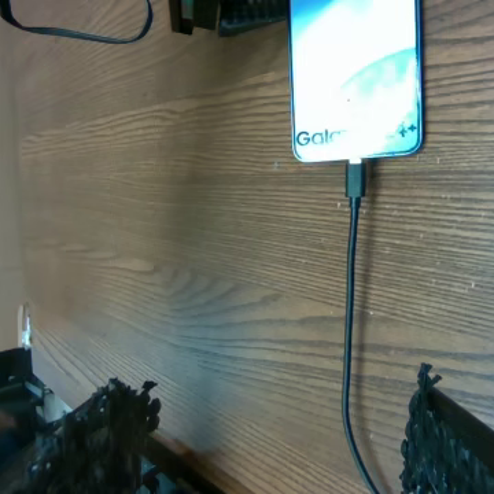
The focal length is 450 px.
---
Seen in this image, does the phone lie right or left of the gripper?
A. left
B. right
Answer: B
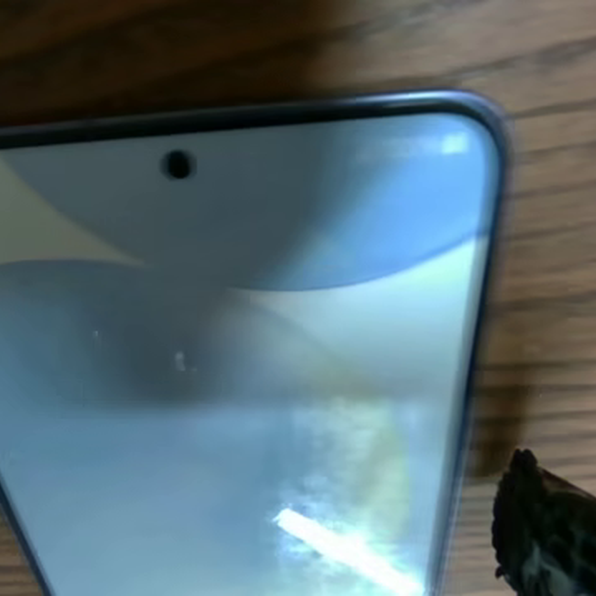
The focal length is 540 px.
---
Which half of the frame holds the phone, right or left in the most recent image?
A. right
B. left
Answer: B
